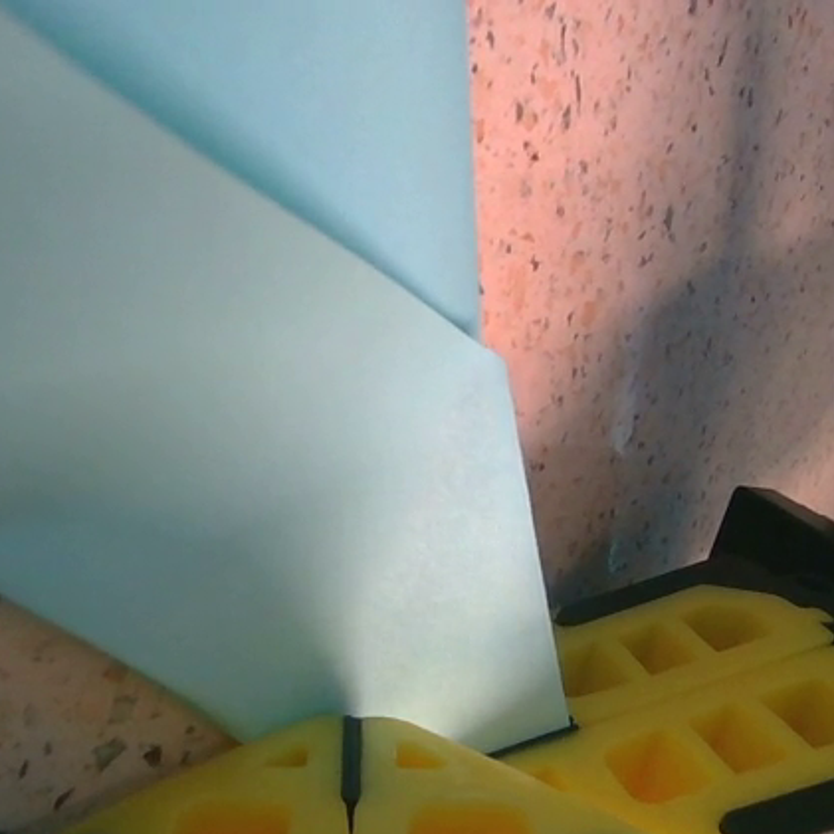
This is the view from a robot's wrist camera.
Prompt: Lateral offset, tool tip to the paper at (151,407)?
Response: Left: 1.5 cm.

